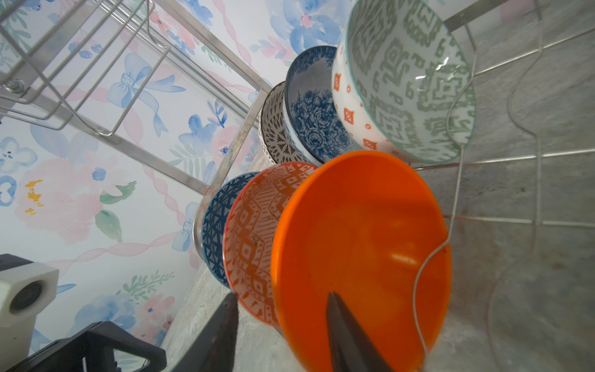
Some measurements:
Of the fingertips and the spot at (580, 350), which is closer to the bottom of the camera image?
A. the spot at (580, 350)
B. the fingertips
A

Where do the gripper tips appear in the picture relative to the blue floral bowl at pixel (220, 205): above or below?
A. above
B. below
B

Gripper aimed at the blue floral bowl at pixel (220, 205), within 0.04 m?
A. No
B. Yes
A

